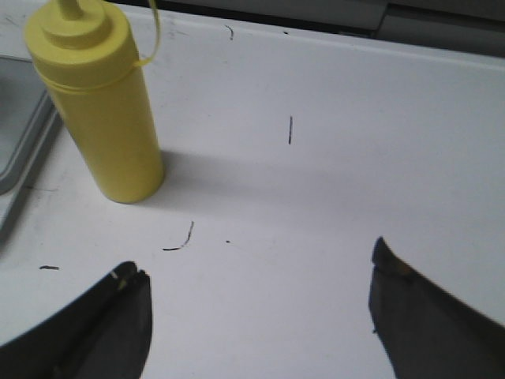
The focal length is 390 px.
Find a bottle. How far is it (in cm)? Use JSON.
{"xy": [80, 41], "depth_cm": 22.3}
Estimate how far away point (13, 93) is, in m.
0.366
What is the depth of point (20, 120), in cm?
35.2
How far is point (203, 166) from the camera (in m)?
0.388
